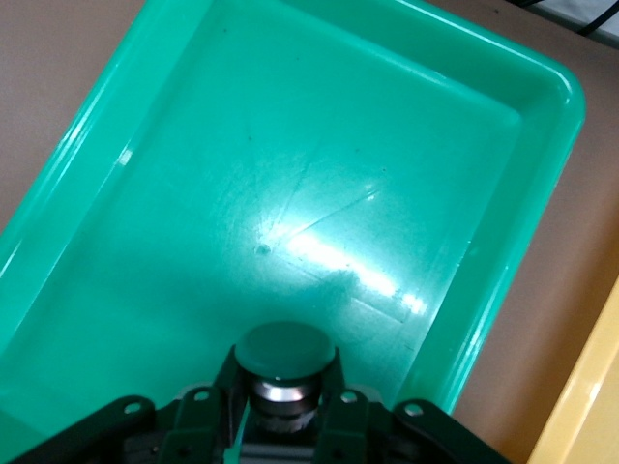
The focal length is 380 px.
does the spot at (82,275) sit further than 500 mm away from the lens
no

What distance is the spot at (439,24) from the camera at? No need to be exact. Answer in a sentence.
The spot at (439,24) sits 207 mm from the camera.

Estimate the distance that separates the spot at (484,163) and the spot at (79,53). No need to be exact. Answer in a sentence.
The direct distance between the spot at (484,163) and the spot at (79,53) works out to 263 mm.

